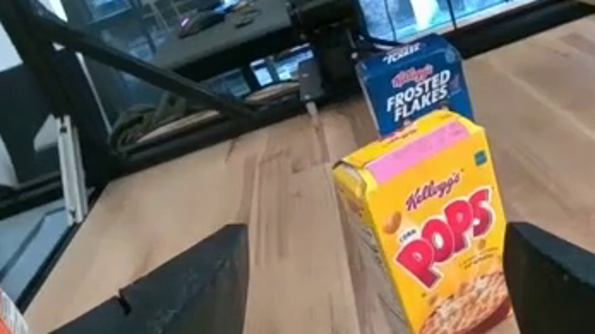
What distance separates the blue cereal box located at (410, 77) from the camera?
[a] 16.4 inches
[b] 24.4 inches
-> [a]
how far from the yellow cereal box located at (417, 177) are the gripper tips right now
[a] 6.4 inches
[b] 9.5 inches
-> [a]
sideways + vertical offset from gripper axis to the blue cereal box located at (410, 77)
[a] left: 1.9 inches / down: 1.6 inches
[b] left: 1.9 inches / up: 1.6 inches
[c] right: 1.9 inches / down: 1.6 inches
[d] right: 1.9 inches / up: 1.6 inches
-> [c]
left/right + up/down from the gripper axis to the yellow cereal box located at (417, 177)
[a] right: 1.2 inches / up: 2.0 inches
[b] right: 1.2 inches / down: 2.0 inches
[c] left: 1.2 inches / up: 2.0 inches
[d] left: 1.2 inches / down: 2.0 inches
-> [b]
